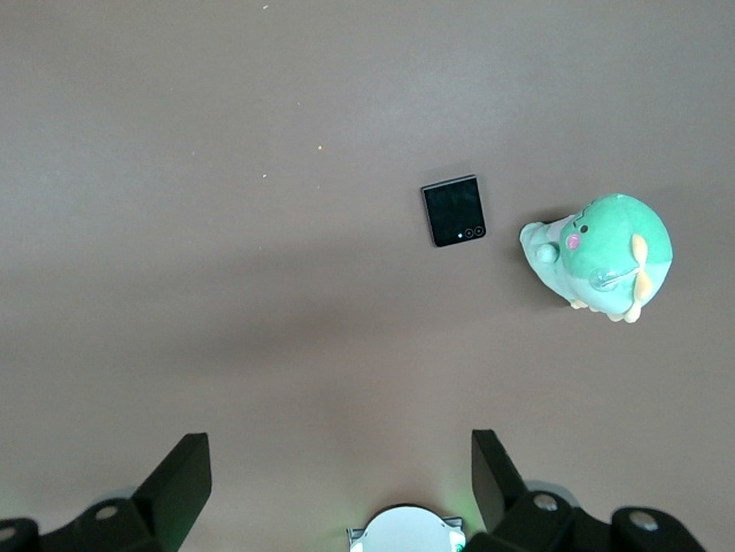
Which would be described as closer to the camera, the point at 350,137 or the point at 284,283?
the point at 350,137

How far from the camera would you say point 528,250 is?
1.855 ft

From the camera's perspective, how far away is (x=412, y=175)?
1.916ft

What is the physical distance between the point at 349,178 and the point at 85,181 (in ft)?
1.172

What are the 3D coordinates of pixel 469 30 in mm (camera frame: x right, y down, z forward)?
(121, -302, 540)

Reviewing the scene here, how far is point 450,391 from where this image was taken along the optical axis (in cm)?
65.8

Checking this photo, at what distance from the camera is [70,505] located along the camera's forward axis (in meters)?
0.722

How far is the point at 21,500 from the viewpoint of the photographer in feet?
2.372

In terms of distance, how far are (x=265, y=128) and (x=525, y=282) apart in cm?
40.5

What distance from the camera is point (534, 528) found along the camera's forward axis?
0.095 metres

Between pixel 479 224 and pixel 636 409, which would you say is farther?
pixel 636 409

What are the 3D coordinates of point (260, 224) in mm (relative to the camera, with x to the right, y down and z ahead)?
(-150, -72, 604)

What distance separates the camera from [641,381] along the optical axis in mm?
647

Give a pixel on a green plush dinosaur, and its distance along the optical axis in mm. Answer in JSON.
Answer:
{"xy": [597, 254], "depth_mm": 438}

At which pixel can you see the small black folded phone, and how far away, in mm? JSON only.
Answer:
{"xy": [454, 209], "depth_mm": 587}

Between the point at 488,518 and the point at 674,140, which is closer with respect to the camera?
the point at 488,518

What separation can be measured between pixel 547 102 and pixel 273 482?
68.0 cm

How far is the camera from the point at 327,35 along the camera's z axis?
0.544 metres

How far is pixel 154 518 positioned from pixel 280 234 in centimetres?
51.2
